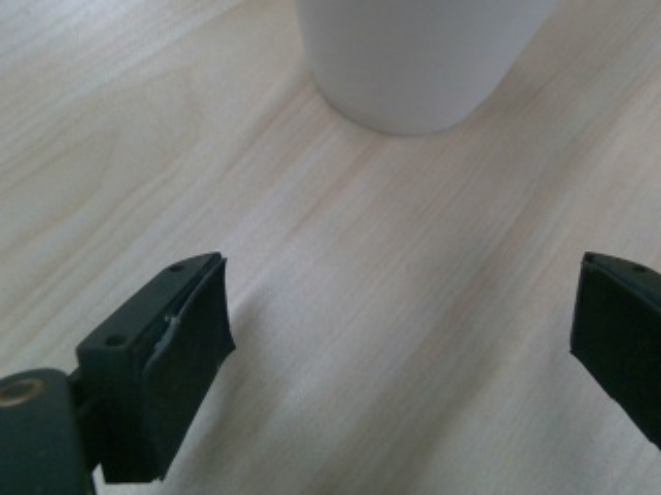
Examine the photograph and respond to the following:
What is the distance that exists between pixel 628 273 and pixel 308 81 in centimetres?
10.7

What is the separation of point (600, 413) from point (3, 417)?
0.415 feet

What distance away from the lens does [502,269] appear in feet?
0.412

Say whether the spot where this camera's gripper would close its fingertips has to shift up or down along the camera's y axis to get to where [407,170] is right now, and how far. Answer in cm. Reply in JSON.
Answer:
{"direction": "up", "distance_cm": 3.1}

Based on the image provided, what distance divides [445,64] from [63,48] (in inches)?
4.75

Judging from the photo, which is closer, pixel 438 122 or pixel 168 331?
pixel 168 331

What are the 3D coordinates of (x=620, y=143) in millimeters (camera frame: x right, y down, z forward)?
(94, -34, 140)

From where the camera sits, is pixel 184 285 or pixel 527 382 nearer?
pixel 184 285

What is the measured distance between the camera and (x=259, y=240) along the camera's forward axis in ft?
0.415

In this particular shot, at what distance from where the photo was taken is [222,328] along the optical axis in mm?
93

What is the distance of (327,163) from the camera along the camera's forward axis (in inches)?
5.31

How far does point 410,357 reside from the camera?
0.117m

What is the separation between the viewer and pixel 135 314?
7.0 cm

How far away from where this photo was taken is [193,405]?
8.1cm

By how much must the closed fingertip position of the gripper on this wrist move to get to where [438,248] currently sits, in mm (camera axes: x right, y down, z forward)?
(15, -7, 14)

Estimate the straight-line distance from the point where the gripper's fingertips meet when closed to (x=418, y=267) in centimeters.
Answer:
1.5

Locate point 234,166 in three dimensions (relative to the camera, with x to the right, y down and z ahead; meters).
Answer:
(-0.028, -0.024, 0.134)

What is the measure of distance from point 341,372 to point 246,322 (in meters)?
0.028

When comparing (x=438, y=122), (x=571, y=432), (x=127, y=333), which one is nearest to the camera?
(x=127, y=333)

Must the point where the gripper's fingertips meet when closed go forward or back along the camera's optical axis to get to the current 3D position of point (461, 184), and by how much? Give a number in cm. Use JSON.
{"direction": "forward", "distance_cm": 2.1}

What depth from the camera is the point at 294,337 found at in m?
0.118

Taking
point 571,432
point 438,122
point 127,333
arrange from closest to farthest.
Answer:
point 127,333 → point 571,432 → point 438,122

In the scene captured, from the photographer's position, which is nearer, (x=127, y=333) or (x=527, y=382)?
(x=127, y=333)

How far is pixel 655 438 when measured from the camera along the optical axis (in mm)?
72

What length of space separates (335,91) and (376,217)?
0.039 metres

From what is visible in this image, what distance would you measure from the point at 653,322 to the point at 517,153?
80 mm

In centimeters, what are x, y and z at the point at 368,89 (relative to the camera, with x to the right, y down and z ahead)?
(1.0, -4.3, 12.1)
